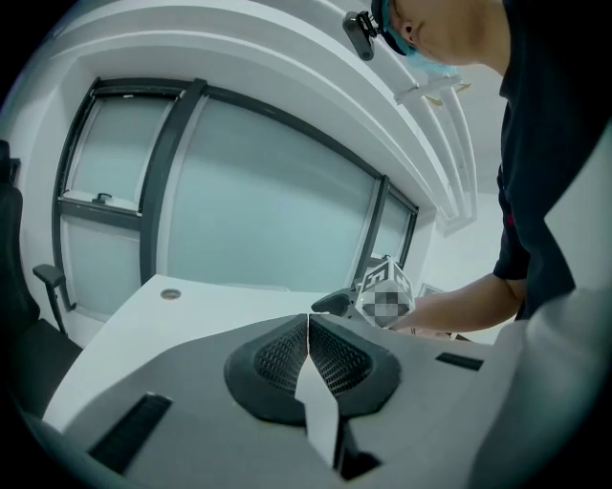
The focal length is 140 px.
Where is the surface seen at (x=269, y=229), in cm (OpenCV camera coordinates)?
(-27.1, -9.8, 97.2)

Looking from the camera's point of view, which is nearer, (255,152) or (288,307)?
(288,307)

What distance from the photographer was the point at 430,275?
1.877m

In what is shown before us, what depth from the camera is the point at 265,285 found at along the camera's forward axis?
1.044 metres

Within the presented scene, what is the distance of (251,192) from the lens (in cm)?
86.4

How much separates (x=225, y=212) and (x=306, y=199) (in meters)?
0.572

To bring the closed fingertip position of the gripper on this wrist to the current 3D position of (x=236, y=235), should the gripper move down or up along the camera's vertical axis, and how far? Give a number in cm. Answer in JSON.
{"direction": "up", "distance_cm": 10.8}

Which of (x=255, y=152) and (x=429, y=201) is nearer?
(x=255, y=152)

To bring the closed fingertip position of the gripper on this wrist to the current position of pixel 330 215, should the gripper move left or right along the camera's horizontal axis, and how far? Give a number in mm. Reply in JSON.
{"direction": "right", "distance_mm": 175}

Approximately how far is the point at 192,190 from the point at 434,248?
2.772 metres

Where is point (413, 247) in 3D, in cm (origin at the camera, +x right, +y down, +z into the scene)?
(147.6, 5.5, 177.4)

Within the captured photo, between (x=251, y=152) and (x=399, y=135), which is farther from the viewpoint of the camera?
(x=399, y=135)

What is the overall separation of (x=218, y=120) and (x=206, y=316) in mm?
1059

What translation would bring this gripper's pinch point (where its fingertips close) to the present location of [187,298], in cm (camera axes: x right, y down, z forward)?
(-39.2, 12.1, 25.6)

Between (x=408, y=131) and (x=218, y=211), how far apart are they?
1508 mm

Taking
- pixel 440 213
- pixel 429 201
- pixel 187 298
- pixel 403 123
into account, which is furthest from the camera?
pixel 440 213

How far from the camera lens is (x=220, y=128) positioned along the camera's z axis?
670 millimetres

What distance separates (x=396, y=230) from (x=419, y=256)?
51.0 centimetres

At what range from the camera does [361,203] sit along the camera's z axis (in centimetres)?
132.8

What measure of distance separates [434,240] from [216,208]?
2.521 meters

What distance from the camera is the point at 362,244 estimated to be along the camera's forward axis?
4.654ft

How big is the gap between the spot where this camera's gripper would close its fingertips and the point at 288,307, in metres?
0.465

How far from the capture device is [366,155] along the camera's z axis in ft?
3.480

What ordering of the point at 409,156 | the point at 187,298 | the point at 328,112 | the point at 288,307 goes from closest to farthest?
the point at 187,298 → the point at 288,307 → the point at 328,112 → the point at 409,156

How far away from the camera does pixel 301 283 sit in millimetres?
1200

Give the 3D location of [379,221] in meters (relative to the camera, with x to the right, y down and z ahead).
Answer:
(0.708, -0.230, 1.358)

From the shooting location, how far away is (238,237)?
886 mm
